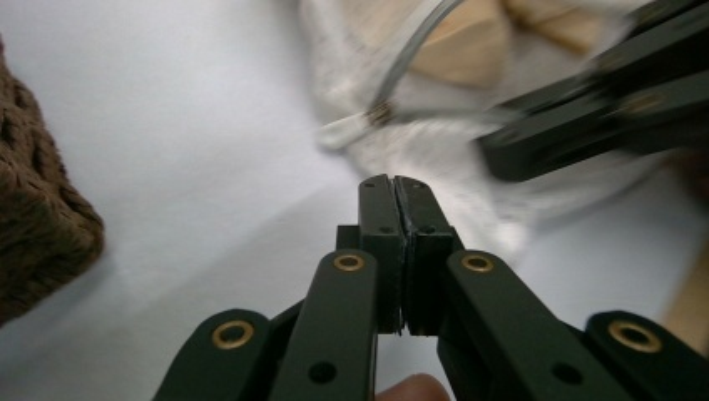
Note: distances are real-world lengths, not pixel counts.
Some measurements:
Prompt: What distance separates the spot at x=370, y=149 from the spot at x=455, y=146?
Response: Approx. 33 millimeters.

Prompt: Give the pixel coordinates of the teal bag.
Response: I can't see the teal bag here.

